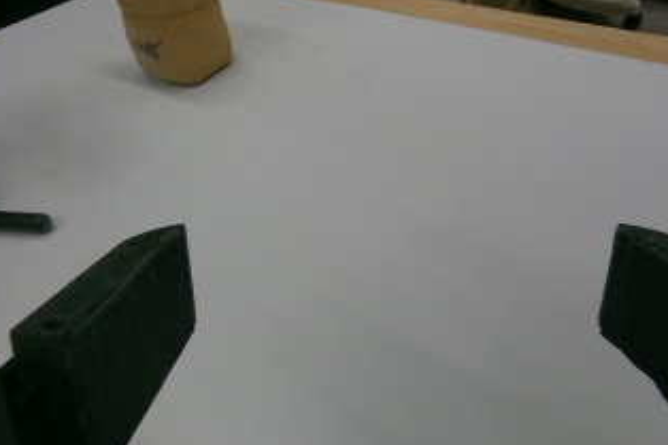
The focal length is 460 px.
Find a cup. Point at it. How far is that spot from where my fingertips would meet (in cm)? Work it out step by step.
Where the fingertips would meet: pixel (391, 241), depth ~ 11.2 cm
Cup: pixel (171, 24), depth ~ 34.5 cm
Ahead = object depth - fingertip depth = 34.5 - 11.2 = 23.3 cm
Right of the fingertips ~ -14.6 cm
Down from the fingertips ~ -14.9 cm
Distance = sqrt(ahead**2 + right**2 + down**2) = sqrt(23.3**2 + (-14.6)**2 + (-14.9)**2) = 31.3 cm
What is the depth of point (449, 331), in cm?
20.6
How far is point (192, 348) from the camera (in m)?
0.210
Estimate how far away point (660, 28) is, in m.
1.617
